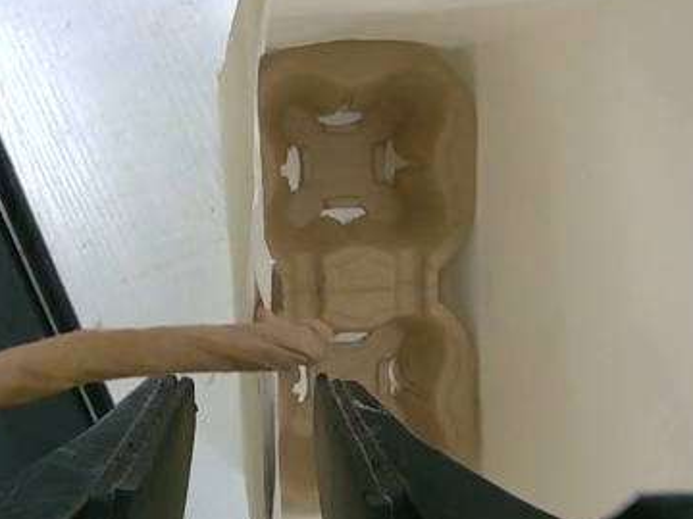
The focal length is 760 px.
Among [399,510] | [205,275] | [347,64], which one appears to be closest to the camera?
[399,510]

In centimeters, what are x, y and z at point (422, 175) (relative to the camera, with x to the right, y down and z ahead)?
(3.4, -3.8, 35.5)

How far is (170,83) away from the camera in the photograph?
35.8cm

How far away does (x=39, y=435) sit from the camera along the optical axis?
370 mm

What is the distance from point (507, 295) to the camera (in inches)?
13.13

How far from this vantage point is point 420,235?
35.8cm

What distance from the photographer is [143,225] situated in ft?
1.20

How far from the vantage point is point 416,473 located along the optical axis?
3.52 inches

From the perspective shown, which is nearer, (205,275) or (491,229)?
(491,229)

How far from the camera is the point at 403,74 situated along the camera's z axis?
337 mm

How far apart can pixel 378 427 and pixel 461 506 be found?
28mm

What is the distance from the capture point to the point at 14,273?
1.172 feet

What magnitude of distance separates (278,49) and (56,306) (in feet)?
0.55

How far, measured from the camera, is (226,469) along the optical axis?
0.39 m

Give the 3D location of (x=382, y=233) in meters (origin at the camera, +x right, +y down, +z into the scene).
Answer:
(0.016, -0.012, 0.369)

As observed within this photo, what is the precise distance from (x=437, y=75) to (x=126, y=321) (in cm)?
19.0

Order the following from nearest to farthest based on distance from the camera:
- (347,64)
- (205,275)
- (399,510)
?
(399,510), (347,64), (205,275)

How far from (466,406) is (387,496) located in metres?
0.29

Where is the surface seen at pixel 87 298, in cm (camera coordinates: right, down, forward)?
(-12.9, 2.0, 36.6)

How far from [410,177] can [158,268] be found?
0.13 metres

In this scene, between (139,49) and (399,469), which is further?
(139,49)

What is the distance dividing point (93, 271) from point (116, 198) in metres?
0.04

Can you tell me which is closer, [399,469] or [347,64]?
[399,469]
